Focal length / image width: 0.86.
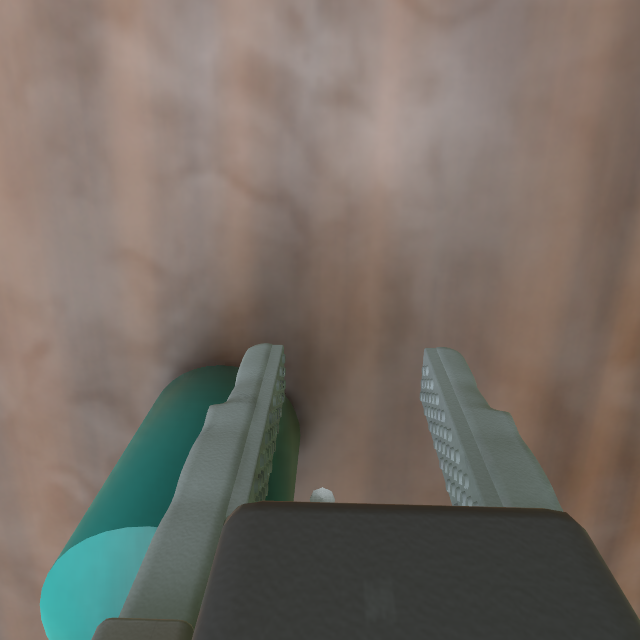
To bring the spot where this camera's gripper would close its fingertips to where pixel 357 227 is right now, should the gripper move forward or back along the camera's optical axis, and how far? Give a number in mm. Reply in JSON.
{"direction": "forward", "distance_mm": 28}

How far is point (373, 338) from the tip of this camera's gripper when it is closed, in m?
0.044

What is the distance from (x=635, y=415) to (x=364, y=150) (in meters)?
0.148

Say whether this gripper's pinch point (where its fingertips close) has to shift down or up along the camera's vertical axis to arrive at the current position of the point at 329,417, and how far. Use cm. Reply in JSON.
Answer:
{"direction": "down", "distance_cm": 2.4}

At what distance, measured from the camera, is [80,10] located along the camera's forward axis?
0.174m

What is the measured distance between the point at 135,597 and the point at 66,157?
0.520 feet

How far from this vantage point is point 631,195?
18.9 cm

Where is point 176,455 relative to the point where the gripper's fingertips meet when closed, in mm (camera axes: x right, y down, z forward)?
(-50, 22, -12)

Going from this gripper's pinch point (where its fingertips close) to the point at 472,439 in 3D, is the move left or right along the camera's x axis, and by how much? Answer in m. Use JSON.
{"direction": "right", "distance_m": 0.022}

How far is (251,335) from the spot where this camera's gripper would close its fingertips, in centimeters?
5.7

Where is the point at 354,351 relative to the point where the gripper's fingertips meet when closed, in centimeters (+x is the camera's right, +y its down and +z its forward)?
(0.3, -0.3, 4.4)

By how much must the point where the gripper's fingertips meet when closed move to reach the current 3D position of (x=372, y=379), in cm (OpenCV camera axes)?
(1.0, 0.8, 4.8)

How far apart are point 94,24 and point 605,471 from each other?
9.82 inches

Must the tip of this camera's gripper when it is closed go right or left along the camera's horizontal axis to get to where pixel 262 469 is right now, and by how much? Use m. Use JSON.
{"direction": "left", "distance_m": 0.022}

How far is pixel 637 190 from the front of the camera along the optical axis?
18.9 centimetres

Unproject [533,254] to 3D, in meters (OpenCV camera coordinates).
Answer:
(0.076, -0.023, 0.197)

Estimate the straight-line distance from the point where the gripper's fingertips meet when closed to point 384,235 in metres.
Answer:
0.055

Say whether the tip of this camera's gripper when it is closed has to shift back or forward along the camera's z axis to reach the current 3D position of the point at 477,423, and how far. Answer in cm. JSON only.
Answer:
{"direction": "back", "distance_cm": 4.6}

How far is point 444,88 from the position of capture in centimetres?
17.9

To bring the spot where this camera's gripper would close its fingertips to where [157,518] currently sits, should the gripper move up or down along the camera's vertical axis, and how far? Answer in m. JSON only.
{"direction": "down", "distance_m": 0.031}
